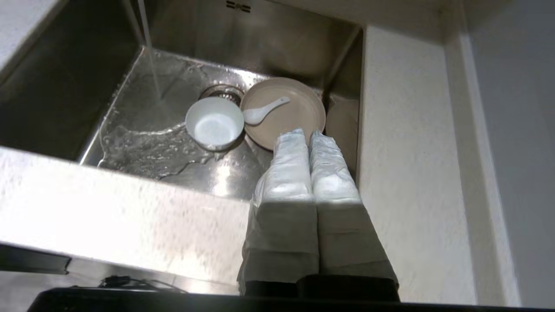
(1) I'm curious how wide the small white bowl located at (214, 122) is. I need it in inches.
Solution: In reality, the small white bowl located at (214, 122) is 4.9 in wide.
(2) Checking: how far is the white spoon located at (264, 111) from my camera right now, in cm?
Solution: The estimated depth of the white spoon located at (264, 111) from the camera is 66.4 cm.
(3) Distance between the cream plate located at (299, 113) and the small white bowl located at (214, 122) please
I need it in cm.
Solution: The distance of the cream plate located at (299, 113) from the small white bowl located at (214, 122) is about 20.3 cm.
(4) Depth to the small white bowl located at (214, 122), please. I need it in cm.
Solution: The small white bowl located at (214, 122) lies at roughly 63.2 cm from the camera.
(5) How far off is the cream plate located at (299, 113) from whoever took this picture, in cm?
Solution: From the lens, the cream plate located at (299, 113) is about 67.9 cm away.
